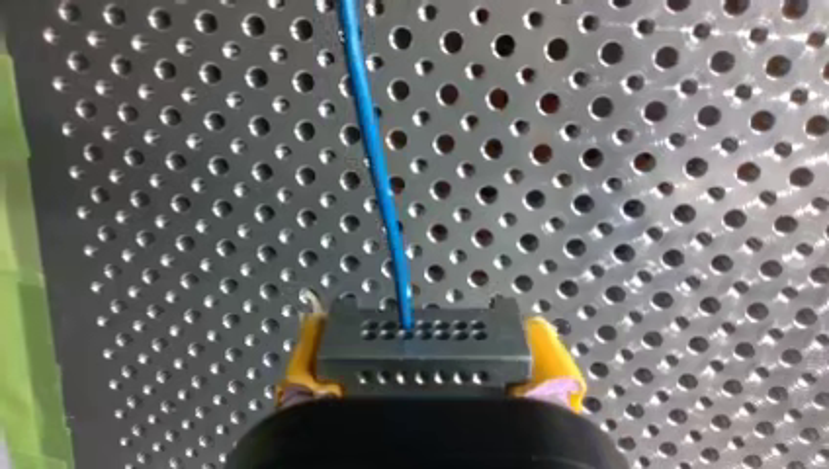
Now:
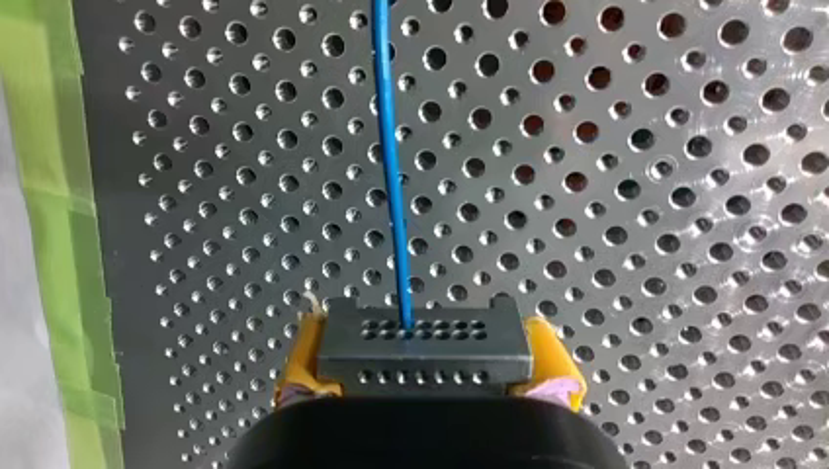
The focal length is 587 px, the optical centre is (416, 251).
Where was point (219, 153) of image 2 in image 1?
[196, 187]
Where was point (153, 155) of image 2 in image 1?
[130, 192]
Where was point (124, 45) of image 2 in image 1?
[101, 89]
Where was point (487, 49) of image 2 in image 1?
[447, 80]
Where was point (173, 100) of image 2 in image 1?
[149, 138]
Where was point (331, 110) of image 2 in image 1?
[304, 142]
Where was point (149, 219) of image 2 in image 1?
[128, 254]
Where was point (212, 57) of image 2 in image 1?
[187, 96]
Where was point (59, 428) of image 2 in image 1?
out of view
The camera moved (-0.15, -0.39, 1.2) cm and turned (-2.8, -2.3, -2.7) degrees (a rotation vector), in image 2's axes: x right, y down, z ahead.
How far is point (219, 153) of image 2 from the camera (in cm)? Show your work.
In image 1: (196, 187)
Lens distortion: small
Without the rotation = (196, 187) rotated by (2.8, 2.3, 2.7) degrees = (225, 149)
Disparity in x = 225 - 219 = 6 px, too small to triangulate
Depth by eye ≈ 26.1 cm
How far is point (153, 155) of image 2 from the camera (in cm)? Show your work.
In image 1: (130, 192)
Lens distortion: small
Without the rotation = (130, 192) rotated by (2.8, 2.3, 2.7) degrees = (161, 151)
Disparity in x = 161 - 153 = 8 px, too small to triangulate
Depth by eye ≈ 26.7 cm
